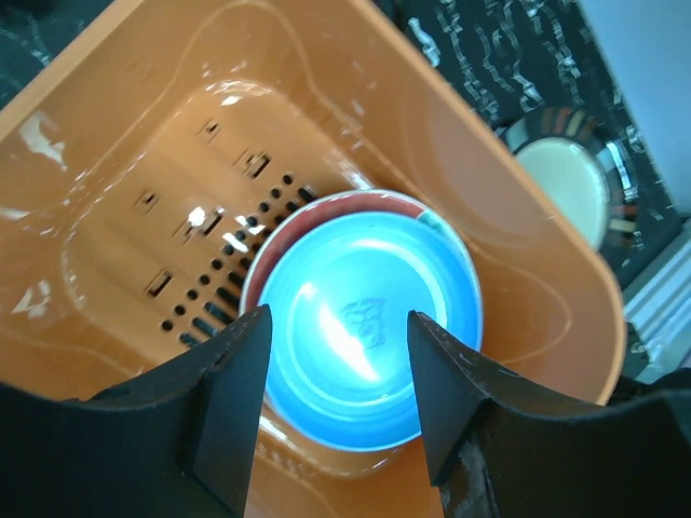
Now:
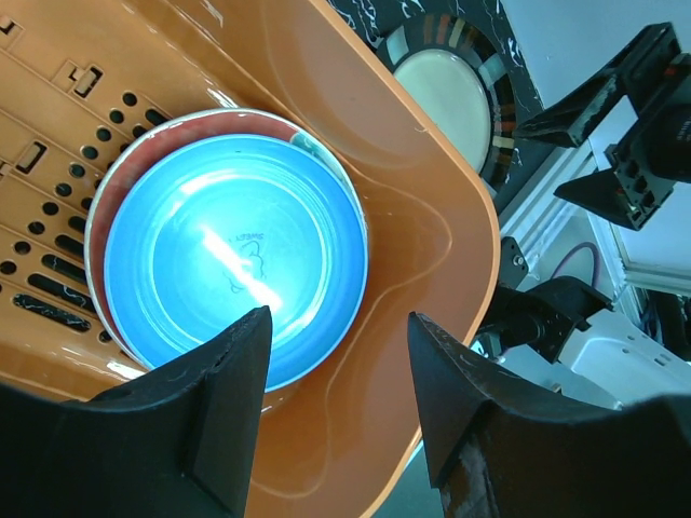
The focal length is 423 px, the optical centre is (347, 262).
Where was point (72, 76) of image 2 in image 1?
[249, 161]
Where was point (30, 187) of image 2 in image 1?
[206, 246]
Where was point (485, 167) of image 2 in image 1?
[602, 250]
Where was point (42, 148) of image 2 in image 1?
[219, 216]
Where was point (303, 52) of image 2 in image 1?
[442, 148]
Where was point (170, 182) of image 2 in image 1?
[312, 250]
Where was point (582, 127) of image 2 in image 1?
out of view
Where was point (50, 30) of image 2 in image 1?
[239, 129]
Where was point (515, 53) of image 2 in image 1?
[636, 139]
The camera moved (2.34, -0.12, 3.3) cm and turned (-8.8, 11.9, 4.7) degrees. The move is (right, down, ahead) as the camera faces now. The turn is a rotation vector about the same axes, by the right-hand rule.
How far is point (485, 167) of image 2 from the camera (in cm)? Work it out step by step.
Same point in image 1: (602, 250)
Lens distortion: small
With the camera's turn undone = (602, 250) rotated by (8.8, -11.9, -4.7) degrees = (493, 172)
Disparity in x = 493 - 485 = 8 px, too small to triangulate
Depth ≈ 50.0 cm
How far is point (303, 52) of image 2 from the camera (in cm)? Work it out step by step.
Same point in image 1: (442, 148)
Lens distortion: small
With the camera's turn undone = (442, 148) rotated by (8.8, -11.9, -4.7) degrees = (343, 74)
Disparity in x = 343 - 303 = 40 px
Pixels from centre = 343 - 347 = -4 px
Depth = (focal length * move right - pixels from centre * move ahead) / disparity = (423 * 2.34 - (-4) * 3.3) / 40 = (989.82 - (-13.2)) / 40 = 1003.02 / 40 = 25.1 cm
